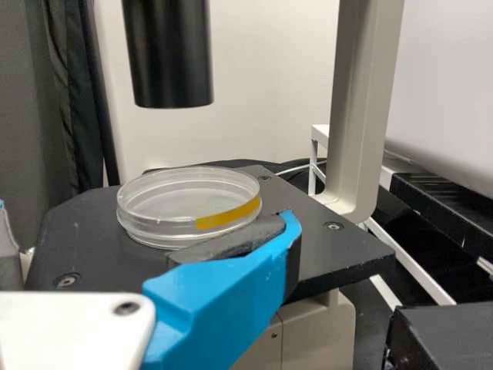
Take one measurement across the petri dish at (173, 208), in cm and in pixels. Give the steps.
True size ≈ 8.4 cm
Edges: (117, 217), (258, 196)
Size in the image = sqrt((258 - 117)^2 + (217 - 196)^2) = 143 px
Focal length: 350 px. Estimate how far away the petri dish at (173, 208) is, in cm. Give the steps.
Depth = focal length * true size / size in the image = 350 * 8.4 / 143 = 20.6 cm
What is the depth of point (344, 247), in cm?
19.1
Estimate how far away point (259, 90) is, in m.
1.018
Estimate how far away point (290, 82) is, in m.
1.025
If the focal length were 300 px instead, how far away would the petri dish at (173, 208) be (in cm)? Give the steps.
Depth = focal length * true size / size in the image = 300 * 8.4 / 143 = 17.6 cm
